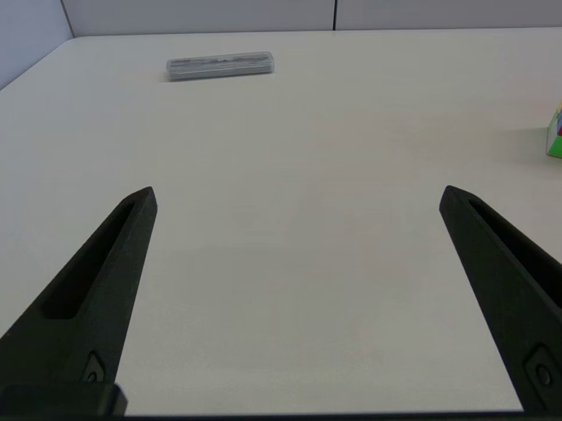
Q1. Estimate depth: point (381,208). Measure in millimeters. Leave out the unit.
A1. 268

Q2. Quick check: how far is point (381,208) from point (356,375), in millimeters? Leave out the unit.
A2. 126

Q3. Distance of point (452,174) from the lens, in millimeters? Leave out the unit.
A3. 297

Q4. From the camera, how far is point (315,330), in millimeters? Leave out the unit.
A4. 196

